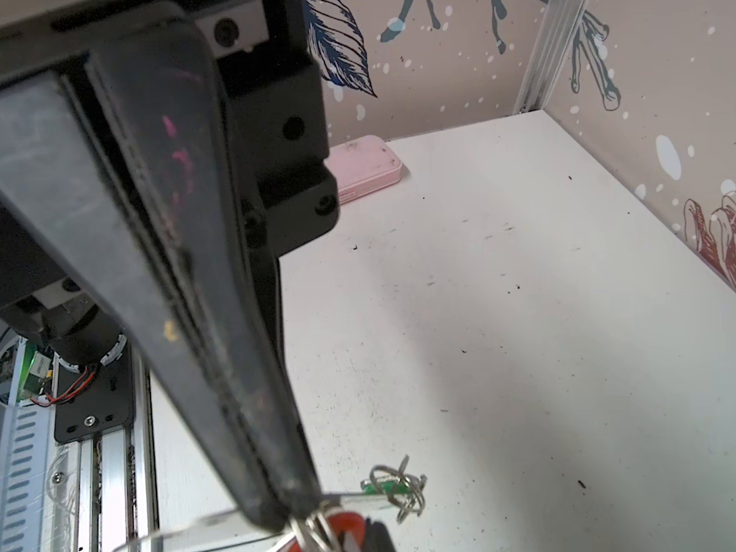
Prompt: what's the real distance the surface at [309, 79] to the surface at [388, 384]
I need it in centimeters. Roughly is fine.
Response: My estimate is 38 cm.

Prompt: what's the real distance the surface at [500, 78] to the surface at [555, 425]
I need it in centimeters. Roughly is fine.
Response: My estimate is 61 cm.

Prompt: what's the real distance the surface at [353, 56] to the surface at [494, 306]
I need it in centimeters. Roughly is fine.
Response: My estimate is 43 cm.

Prompt: Estimate the distance between the camera and the surface at [555, 425]. I need it in centimeters. Roughly is fine.
Response: 43 cm or so.

Prompt: Give the depth of the surface at [500, 78] relative to the camera. I need it in centimeters. Roughly is fine.
Response: Roughly 81 cm.

